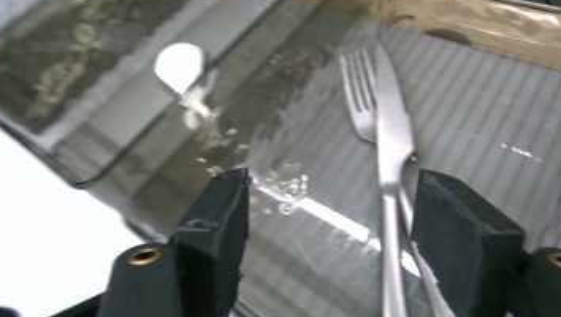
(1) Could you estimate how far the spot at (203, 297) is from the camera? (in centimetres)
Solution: About 6.9 centimeters.
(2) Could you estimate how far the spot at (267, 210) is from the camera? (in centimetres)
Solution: About 21.7 centimeters.
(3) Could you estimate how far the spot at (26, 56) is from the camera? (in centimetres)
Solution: About 27.1 centimeters.
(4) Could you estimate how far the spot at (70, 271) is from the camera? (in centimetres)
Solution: About 22.4 centimeters.
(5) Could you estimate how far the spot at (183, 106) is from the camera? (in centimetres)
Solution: About 17.9 centimeters.
